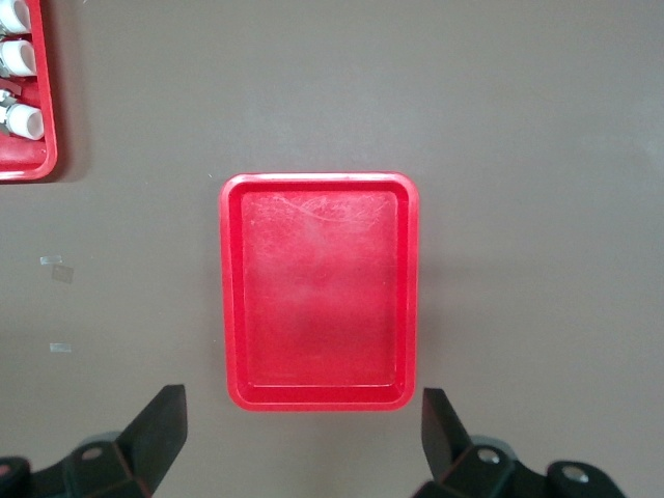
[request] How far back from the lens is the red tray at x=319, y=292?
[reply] 57.7cm.
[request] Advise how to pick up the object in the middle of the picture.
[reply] Grip it by its raised rim and keep it level as you lift.
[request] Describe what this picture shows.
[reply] An empty red tray sits on a plain grey surface between two black gripper fingers, with part of another red tray holding white cylindrical items at the upper left.
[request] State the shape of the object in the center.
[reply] It is a rectangle with rounded corners.
